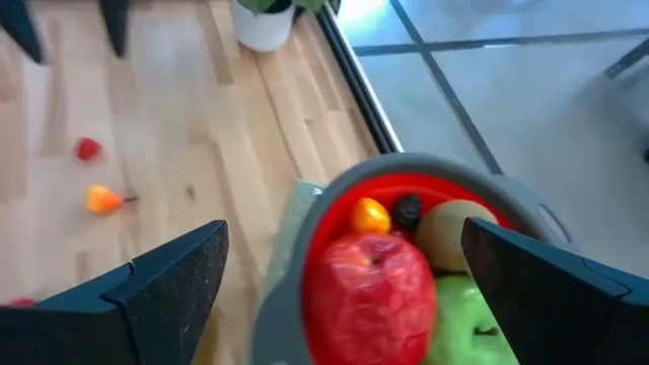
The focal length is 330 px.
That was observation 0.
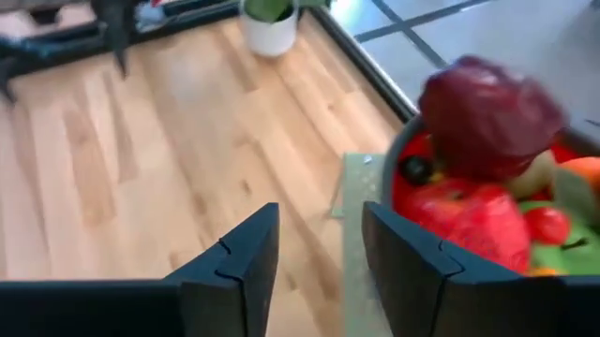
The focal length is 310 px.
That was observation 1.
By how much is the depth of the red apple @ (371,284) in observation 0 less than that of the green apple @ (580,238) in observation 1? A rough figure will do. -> 3 cm
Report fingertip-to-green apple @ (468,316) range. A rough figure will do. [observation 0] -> roughly 14 cm
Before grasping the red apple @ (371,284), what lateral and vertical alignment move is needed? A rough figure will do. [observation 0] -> 1 cm to the right, 5 cm down
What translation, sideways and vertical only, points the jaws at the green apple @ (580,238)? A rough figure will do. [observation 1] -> 17 cm to the right, 6 cm down
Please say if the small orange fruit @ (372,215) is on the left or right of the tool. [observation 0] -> right
